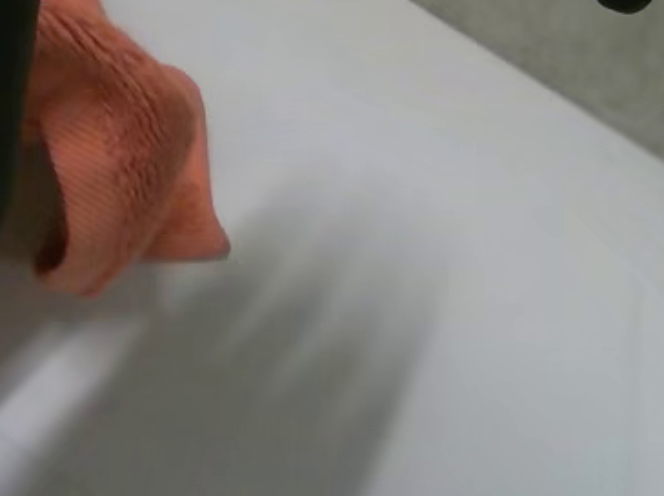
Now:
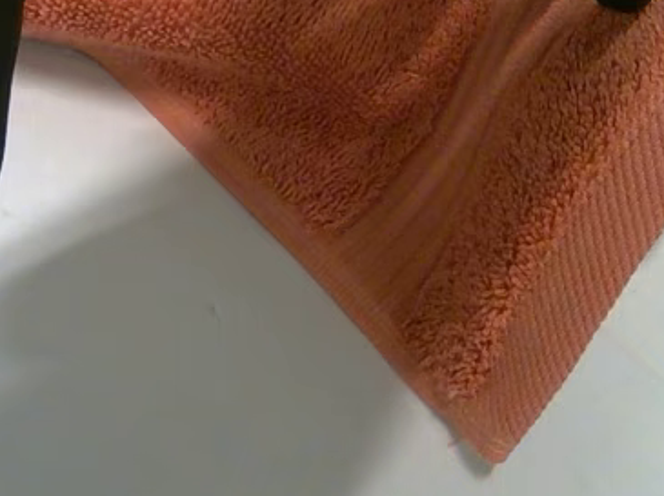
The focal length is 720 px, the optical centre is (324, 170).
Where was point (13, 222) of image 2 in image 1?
out of view
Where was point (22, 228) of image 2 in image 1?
out of view
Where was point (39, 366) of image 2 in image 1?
out of view
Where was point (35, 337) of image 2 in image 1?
out of view
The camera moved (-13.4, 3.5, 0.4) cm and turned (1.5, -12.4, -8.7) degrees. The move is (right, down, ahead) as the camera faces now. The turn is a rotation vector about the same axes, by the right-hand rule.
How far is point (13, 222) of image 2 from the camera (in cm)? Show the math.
Same point in image 1: out of view, so can't triangulate
Depth by eye ~ 16.0 cm
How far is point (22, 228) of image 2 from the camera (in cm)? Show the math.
Same point in image 1: out of view, so can't triangulate
Depth by eye ~ 16.0 cm
